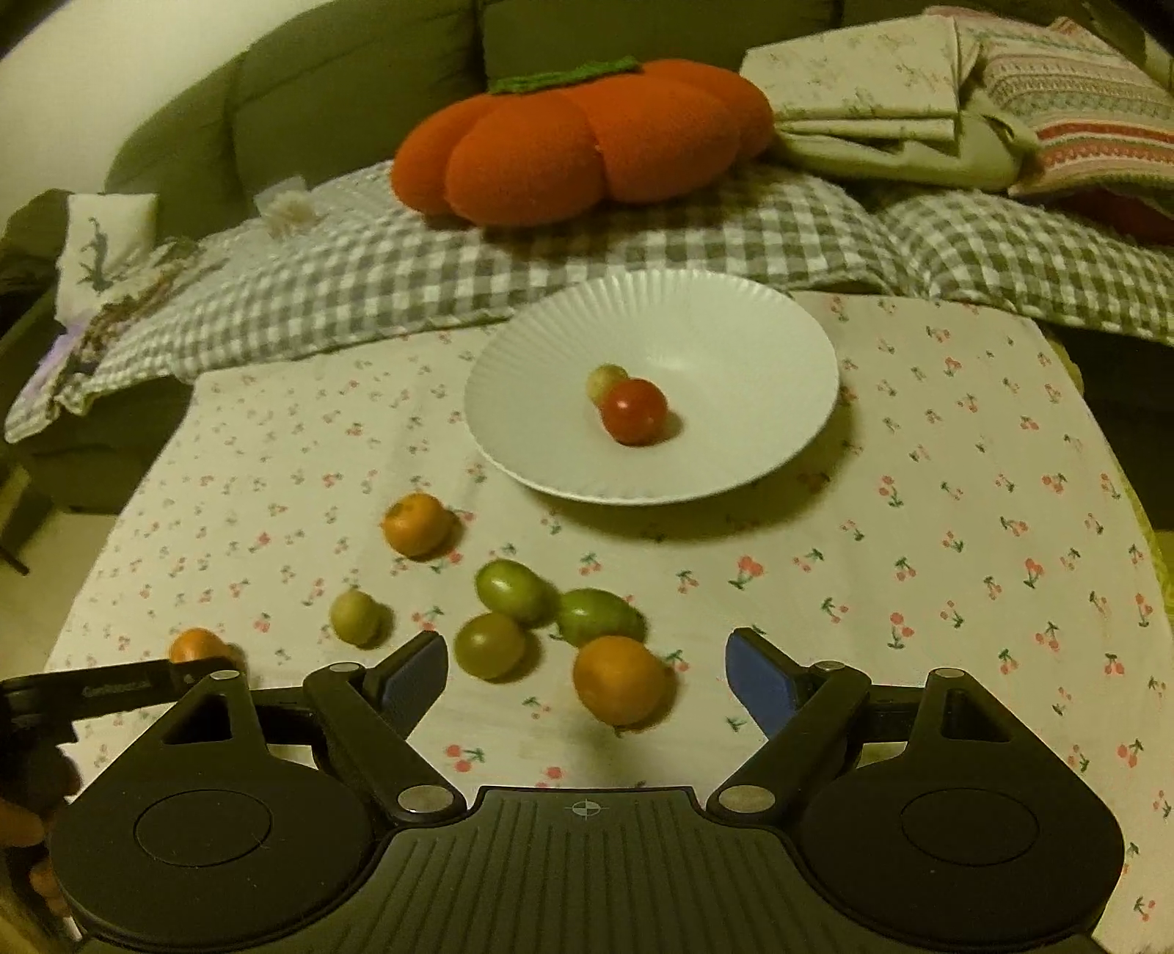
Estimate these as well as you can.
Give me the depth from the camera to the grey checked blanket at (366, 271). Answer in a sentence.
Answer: The depth is 44.1 cm.
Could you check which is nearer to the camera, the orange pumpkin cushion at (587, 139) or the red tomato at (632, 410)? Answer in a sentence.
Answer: The closer one is the red tomato.
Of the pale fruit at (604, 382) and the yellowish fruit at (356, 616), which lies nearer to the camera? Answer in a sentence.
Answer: The closer one is the yellowish fruit.
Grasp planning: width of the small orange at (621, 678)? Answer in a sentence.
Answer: I'd say 3.8 cm.
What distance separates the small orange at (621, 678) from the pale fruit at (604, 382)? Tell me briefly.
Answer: roughly 18.0 cm
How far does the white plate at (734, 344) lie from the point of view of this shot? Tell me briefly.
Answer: About 32.9 cm.
